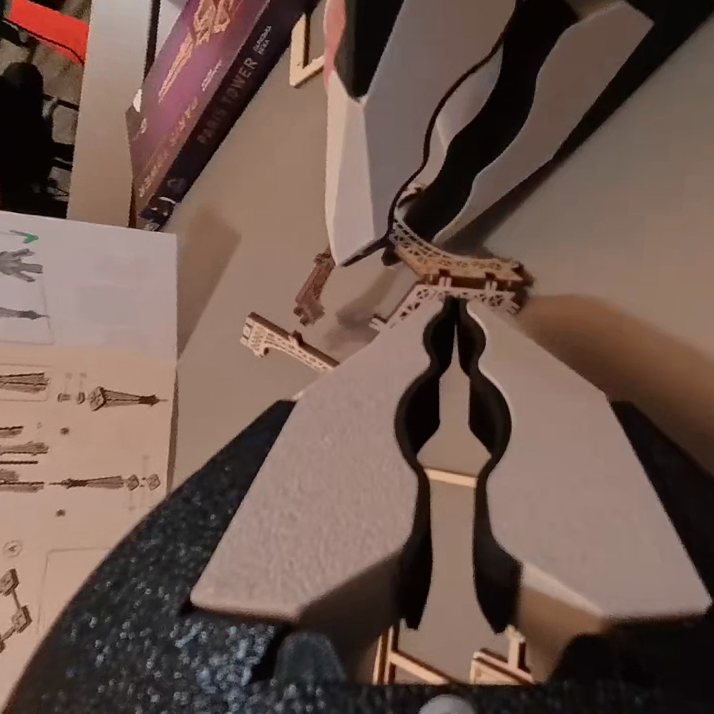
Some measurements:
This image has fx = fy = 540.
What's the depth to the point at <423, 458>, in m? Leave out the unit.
0.181
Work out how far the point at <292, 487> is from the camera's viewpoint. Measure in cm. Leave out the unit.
8.3
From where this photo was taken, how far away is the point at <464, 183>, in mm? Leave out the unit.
152
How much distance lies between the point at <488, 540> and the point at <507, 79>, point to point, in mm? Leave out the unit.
121
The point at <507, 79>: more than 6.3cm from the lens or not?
Yes
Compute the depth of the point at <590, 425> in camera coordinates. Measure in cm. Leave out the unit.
8.5
